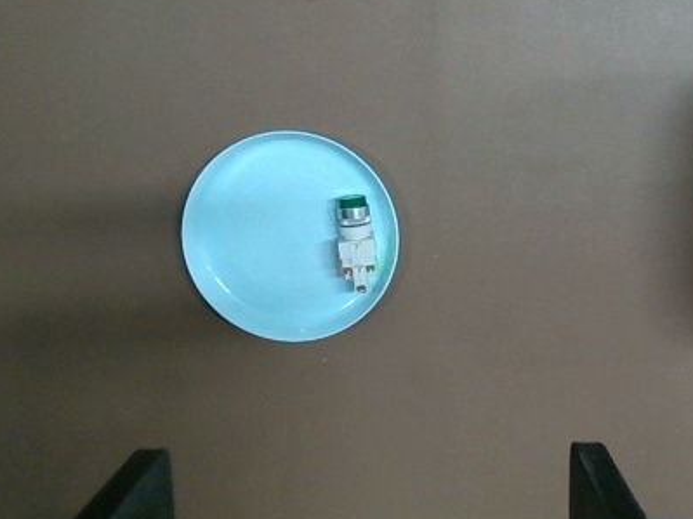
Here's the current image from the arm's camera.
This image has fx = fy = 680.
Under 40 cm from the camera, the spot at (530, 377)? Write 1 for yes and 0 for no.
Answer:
0
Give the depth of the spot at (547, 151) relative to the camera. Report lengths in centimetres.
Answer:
55.8 cm.
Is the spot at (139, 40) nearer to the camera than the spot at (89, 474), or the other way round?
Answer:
The spot at (139, 40).
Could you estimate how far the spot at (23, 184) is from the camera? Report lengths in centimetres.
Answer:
60.6 cm.
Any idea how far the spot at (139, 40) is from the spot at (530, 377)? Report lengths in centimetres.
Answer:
45.0 cm.
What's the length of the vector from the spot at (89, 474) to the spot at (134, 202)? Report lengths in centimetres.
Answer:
26.9 cm.
